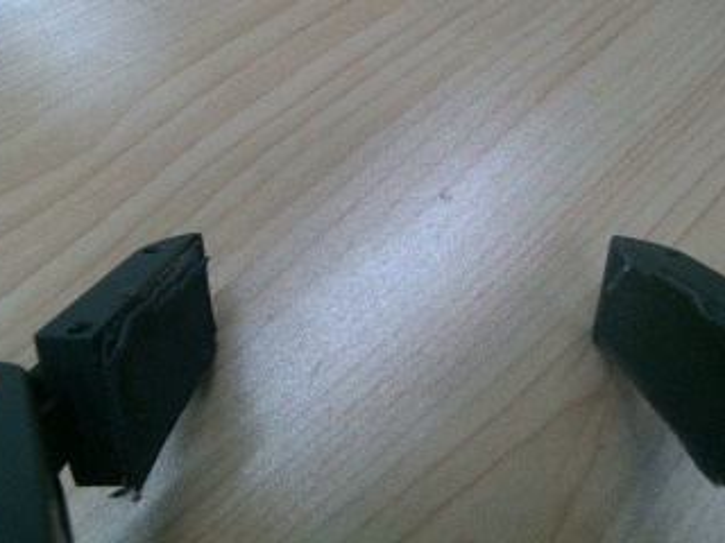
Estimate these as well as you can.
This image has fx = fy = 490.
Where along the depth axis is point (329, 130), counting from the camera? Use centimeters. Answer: About 12.7 centimetres.
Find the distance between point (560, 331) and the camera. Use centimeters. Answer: About 10.4 centimetres.
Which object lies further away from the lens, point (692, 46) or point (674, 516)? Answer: Point (692, 46).
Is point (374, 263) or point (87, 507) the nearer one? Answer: Point (87, 507).
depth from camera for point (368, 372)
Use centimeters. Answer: About 10.1 centimetres.
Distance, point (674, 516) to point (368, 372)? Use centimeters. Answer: About 6.3 centimetres.
